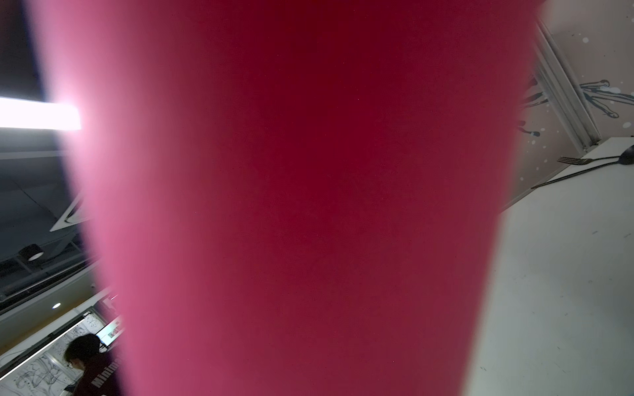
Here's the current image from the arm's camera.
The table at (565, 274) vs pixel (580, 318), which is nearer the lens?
Pixel (580, 318).

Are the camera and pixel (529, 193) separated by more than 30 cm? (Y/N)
Y.

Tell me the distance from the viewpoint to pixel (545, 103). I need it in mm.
651 mm.

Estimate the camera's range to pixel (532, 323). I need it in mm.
394 mm.

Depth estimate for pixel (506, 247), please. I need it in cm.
54.7 cm.

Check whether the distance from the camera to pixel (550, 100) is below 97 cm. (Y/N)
Y.

